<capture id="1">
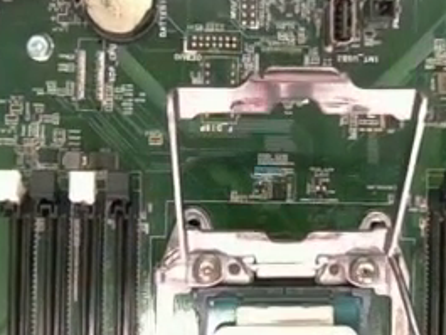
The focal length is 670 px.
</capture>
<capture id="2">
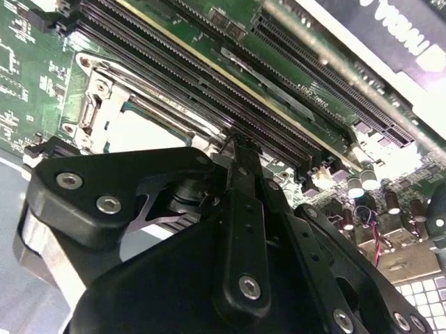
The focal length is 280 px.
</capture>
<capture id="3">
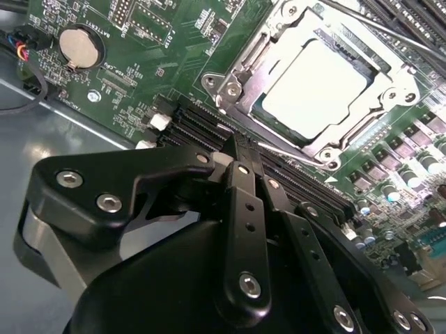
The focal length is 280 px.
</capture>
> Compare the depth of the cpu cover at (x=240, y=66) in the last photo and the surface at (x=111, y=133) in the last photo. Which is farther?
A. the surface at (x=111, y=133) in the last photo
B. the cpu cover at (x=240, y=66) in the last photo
A
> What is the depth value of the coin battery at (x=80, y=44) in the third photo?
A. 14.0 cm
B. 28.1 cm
A
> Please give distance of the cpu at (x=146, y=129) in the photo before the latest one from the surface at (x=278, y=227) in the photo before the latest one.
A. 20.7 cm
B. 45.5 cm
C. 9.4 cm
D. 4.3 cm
C
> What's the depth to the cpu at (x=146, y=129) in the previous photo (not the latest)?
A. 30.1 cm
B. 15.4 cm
B
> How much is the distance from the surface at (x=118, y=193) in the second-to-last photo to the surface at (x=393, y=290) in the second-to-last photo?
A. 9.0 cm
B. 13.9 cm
A
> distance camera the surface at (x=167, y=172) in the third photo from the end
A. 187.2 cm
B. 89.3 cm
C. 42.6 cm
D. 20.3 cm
D
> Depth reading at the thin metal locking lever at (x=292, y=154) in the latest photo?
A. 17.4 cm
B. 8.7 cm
A
